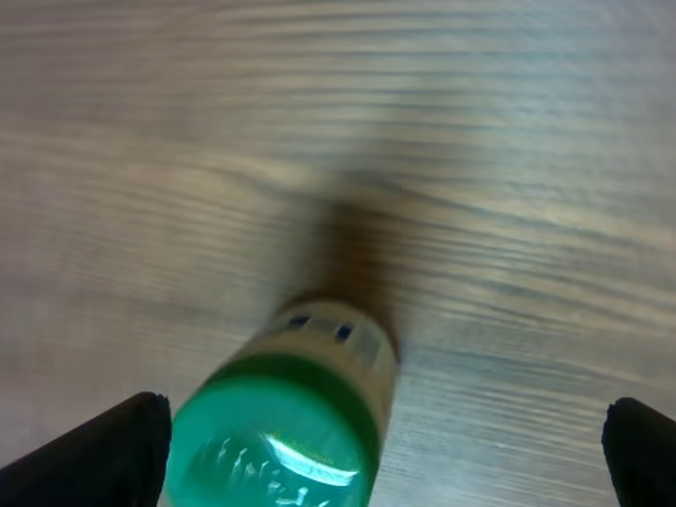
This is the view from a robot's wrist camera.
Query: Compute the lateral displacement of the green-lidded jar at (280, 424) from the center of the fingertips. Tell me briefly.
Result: About 0.033 metres left, I think.
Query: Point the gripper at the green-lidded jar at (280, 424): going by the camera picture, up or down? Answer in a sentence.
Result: Shift down, then it points at the green-lidded jar at (280, 424).
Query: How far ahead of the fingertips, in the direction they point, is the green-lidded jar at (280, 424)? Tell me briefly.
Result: About 0.026 metres.
